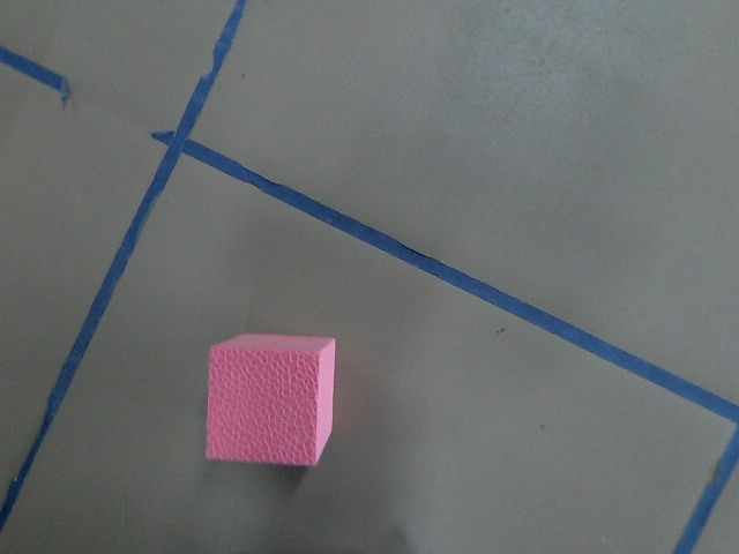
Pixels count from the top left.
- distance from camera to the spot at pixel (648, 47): 32.7 cm
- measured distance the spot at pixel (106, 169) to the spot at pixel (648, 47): 35.4 cm
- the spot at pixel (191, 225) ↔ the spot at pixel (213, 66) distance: 10.5 cm
